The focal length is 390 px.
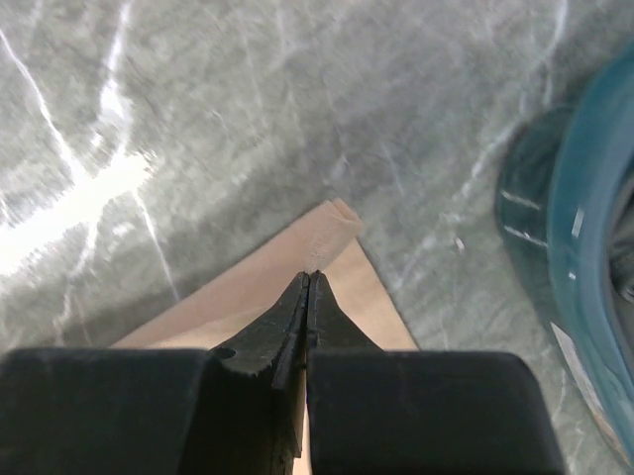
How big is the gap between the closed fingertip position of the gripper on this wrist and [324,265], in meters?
0.056

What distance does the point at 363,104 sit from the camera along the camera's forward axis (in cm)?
18.8

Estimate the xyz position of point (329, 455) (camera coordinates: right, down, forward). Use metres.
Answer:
(0.000, 0.016, 0.029)

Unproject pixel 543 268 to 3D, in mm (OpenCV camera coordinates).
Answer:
(110, 17, 195)

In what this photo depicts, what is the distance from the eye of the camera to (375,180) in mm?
200

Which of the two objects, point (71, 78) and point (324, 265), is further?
point (324, 265)

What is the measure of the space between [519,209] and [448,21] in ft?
0.327

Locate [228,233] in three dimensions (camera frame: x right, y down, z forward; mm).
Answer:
(-47, -1, 190)

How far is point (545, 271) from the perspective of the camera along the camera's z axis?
195 mm

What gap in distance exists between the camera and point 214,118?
0.175 metres

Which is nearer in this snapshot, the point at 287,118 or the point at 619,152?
the point at 619,152

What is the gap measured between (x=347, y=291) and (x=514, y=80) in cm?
14.2

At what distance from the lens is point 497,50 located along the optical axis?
0.197 meters

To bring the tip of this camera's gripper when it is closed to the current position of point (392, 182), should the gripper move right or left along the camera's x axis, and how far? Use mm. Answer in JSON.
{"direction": "right", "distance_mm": 40}

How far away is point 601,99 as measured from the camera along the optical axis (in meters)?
0.132

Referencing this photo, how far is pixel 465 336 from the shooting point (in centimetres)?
23.8

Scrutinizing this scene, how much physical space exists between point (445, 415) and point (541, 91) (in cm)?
22.6

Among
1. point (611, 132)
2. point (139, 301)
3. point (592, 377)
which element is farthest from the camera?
point (139, 301)

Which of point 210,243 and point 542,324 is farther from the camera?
point 542,324

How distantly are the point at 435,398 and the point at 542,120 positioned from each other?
8.57 inches

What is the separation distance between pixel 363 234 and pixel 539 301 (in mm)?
111

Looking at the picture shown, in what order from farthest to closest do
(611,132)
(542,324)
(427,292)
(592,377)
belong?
(542,324) > (427,292) > (592,377) > (611,132)

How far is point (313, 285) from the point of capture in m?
0.129

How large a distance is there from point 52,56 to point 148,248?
8.8cm

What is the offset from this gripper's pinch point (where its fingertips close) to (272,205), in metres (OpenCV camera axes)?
(-0.020, -0.033, 0.042)

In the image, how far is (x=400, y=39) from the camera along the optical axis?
0.185 m

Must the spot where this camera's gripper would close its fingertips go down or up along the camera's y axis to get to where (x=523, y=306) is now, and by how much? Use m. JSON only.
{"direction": "down", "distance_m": 0.026}
